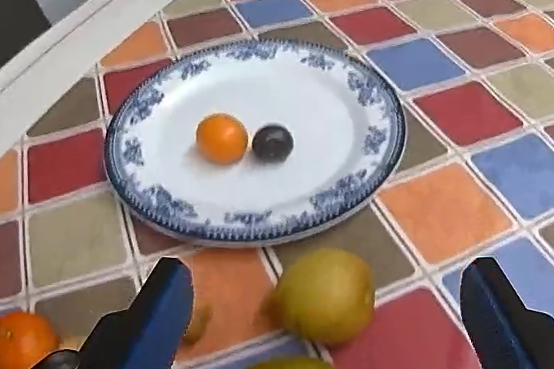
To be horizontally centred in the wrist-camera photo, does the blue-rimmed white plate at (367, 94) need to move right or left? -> Left
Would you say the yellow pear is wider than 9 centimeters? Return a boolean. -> False
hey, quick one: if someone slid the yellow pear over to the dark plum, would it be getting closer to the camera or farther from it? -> Farther
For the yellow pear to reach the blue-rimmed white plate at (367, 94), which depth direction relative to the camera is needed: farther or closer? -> Farther
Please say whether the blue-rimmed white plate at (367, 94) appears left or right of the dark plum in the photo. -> Right
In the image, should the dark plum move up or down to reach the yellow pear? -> Down
